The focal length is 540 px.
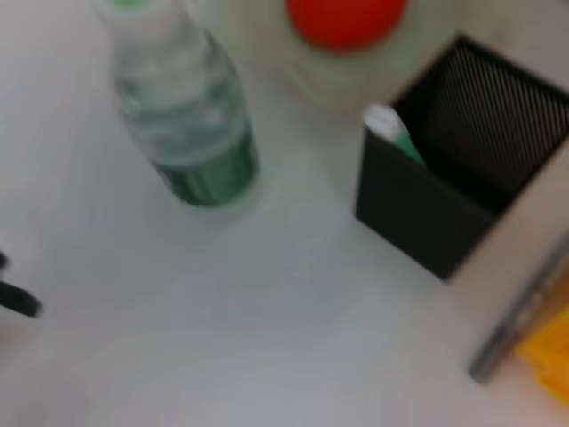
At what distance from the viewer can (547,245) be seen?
0.324 meters

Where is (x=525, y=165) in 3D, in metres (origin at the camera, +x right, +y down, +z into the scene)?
(0.127, -0.027, 0.294)

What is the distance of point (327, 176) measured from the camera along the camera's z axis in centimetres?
35.2

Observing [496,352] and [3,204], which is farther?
[3,204]

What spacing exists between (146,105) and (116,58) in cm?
2.2

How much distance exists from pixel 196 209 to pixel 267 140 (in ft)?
0.227

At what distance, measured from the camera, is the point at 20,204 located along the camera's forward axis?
36.1 cm

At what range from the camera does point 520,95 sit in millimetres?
259

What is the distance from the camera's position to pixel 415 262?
32.5 centimetres

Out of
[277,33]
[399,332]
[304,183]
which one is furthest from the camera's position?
[277,33]

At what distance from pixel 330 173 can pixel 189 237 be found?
100 millimetres

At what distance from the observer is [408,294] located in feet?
1.044

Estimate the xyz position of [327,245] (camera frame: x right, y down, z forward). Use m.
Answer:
(0.023, 0.019, 0.334)

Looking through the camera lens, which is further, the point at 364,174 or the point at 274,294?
the point at 274,294

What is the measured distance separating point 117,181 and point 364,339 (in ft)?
0.629

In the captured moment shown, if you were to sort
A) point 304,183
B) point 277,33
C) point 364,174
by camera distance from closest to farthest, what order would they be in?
1. point 364,174
2. point 304,183
3. point 277,33

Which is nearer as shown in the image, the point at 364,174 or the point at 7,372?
the point at 364,174

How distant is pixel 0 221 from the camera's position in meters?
0.357

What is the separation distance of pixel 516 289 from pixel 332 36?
20.0 centimetres

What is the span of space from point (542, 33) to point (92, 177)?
1.076ft

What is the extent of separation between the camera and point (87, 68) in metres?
0.404

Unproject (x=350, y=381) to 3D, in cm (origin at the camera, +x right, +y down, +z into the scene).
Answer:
(3.4, 9.3, 30.2)

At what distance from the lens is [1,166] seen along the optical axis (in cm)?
37.4
